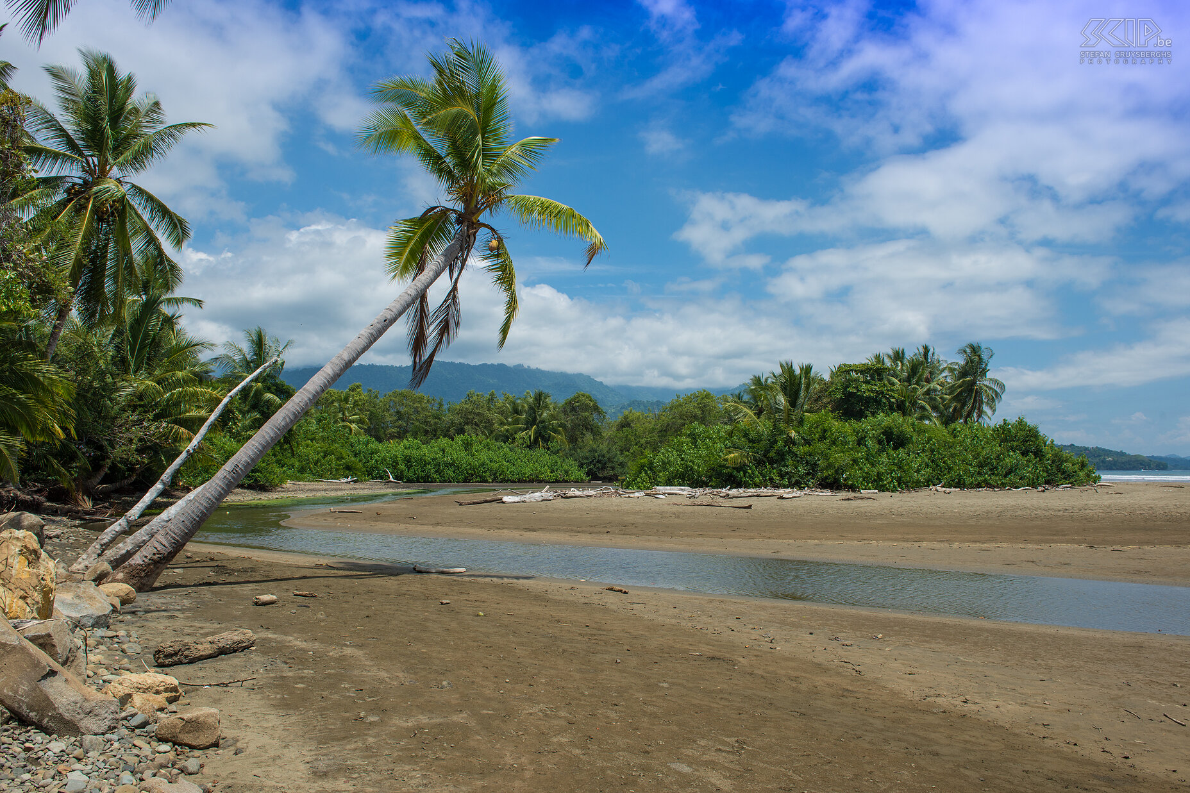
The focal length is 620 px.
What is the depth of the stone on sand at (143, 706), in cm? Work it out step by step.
Opposite edges: (130, 694), (165, 709)
Physical span ≈ 23.3 cm
Span in pixels = sqrt((165 - 130)^2 + (709 - 694)^2) = 38 px
Distance from the camera = focal length * physical span / span in pixels = 620 * 23.3 / 38 = 380.2 cm
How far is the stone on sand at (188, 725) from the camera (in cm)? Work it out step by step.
Opposite edges: (155, 731), (220, 731)
Physical span ≈ 37.6 cm
Span in pixels = 220 - 155 = 65 px
Distance from the camera = focal length * physical span / span in pixels = 620 * 37.6 / 65 = 358.6 cm
